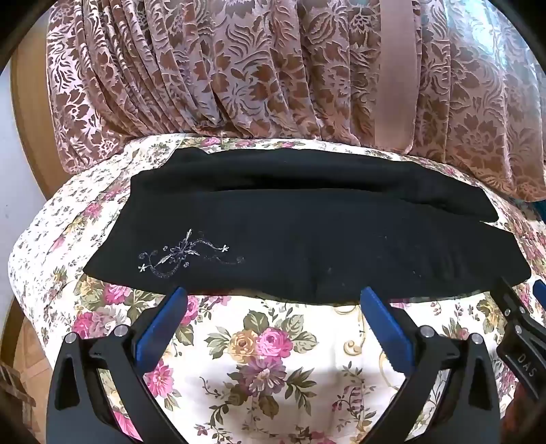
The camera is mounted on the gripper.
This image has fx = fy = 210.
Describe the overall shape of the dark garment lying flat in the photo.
Wide and roughly trapezoidal
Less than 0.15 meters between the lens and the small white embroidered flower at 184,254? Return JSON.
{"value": false}
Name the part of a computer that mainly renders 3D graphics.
The graphics processor (GPU)
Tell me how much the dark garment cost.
Can't tell from the photo
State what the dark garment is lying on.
The dark garment is lying on a light sheet with a floral print.
